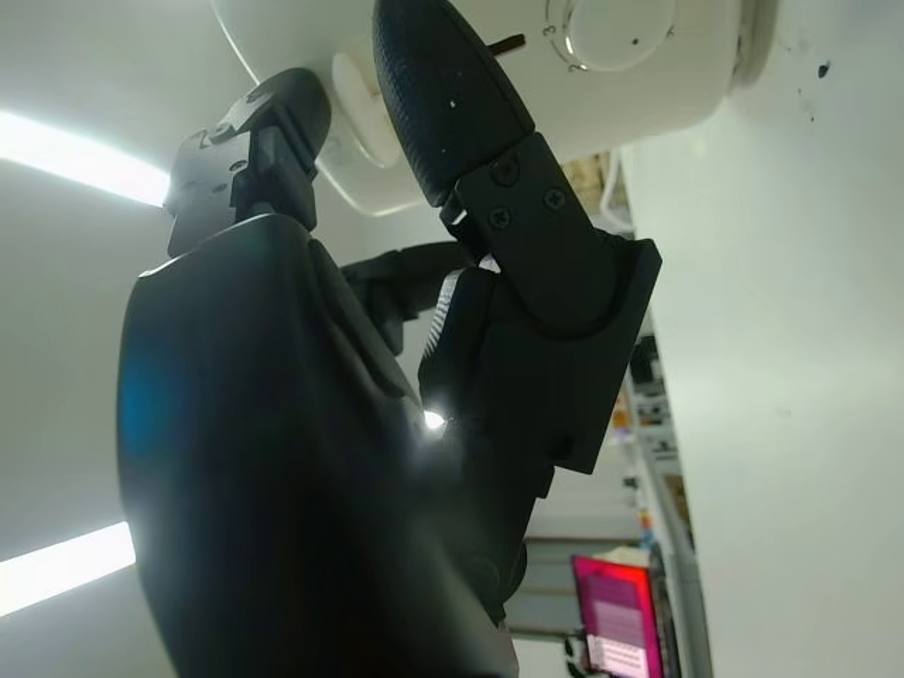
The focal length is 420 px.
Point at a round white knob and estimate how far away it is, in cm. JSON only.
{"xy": [613, 34], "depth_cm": 11.6}
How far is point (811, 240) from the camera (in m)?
0.131
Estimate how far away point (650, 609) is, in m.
0.986
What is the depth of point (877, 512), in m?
0.117
